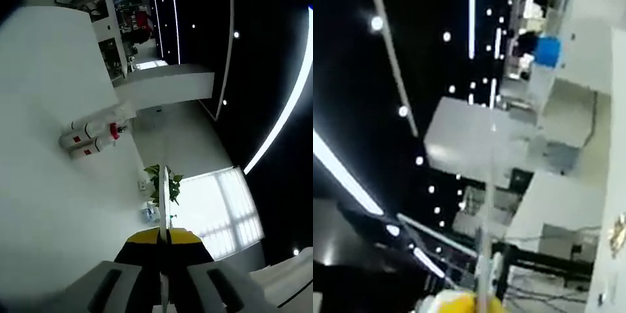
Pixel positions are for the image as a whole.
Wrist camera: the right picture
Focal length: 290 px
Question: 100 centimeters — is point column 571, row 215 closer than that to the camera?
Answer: no

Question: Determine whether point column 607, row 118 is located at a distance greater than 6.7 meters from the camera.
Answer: no

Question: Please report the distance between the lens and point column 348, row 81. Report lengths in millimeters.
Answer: about 2971 millimeters

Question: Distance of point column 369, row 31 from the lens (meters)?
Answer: about 2.987 meters

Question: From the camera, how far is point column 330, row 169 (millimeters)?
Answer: about 2510 millimeters

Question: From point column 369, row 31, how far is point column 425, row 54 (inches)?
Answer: about 56.0 inches

